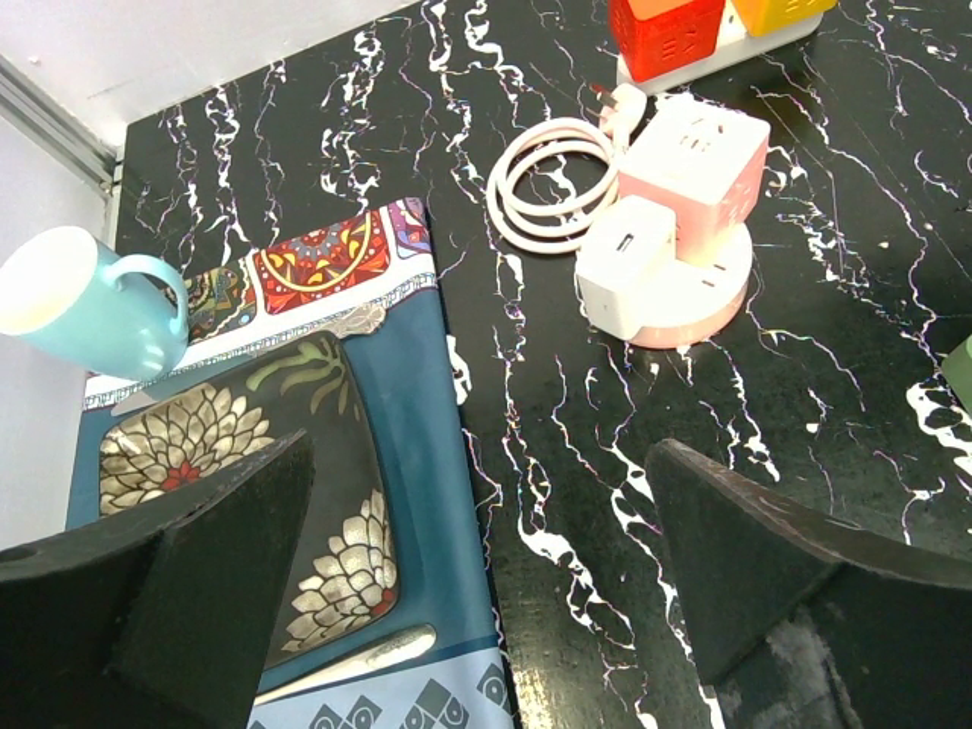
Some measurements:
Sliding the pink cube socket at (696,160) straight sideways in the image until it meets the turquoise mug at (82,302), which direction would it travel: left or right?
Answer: left
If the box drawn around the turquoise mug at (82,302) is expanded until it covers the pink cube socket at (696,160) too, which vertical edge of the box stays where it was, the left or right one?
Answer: left
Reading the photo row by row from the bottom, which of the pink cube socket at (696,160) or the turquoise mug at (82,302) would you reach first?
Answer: the turquoise mug
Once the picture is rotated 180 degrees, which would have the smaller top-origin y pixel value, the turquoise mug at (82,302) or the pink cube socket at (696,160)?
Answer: the turquoise mug
